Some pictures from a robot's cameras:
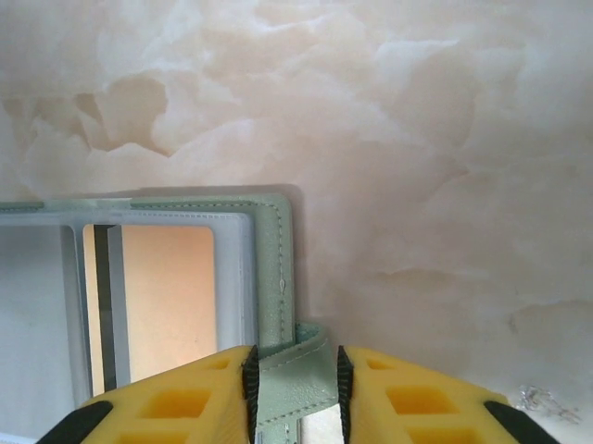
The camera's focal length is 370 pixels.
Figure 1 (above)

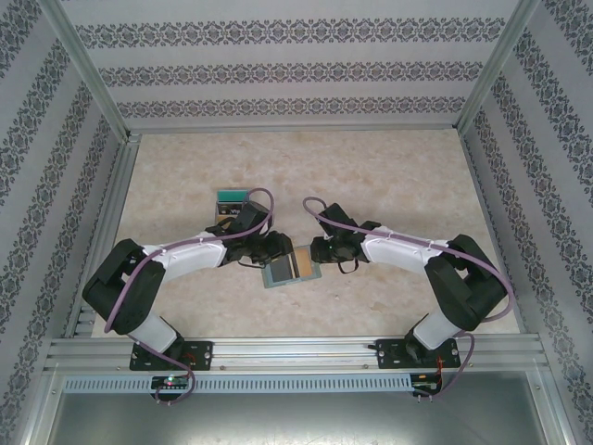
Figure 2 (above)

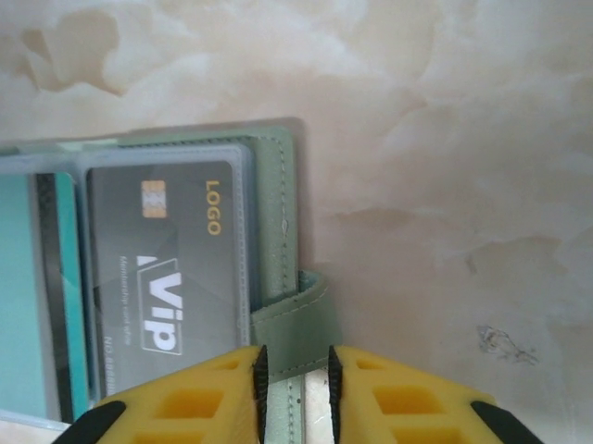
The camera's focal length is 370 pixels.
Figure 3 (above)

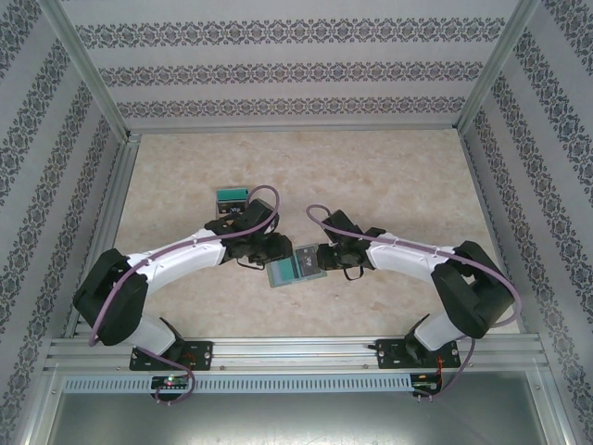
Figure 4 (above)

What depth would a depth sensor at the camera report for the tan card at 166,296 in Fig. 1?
The distance from the camera to the tan card at 166,296 in Fig. 1 comes out to 12.2 cm.
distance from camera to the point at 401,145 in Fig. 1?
The point at 401,145 in Fig. 1 has a depth from the camera of 10.4 cm.
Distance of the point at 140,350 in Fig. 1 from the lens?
Looking through the camera, the point at 140,350 in Fig. 1 is about 12.8 cm away.
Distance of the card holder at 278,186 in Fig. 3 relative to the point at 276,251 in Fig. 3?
The estimated distance from the card holder at 278,186 in Fig. 3 to the point at 276,251 in Fig. 3 is 2.0 cm.
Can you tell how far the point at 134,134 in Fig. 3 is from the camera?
The point at 134,134 in Fig. 3 appears at a camera distance of 11.9 cm.
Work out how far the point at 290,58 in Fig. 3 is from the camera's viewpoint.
The estimated depth of the point at 290,58 in Fig. 3 from the camera is 10.4 cm.
